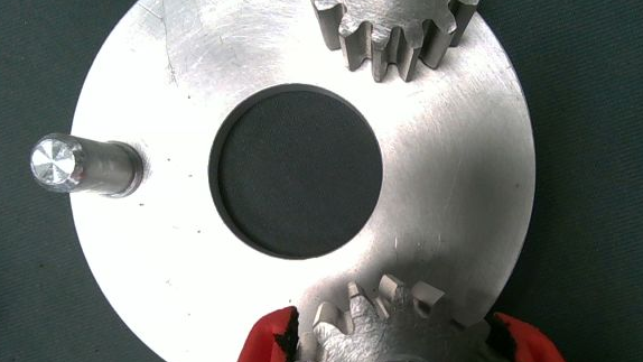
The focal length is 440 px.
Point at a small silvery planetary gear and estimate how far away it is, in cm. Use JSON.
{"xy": [393, 5], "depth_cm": 9.5}
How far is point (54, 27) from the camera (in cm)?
13.2
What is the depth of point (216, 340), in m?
0.127
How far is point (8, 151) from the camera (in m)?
0.134
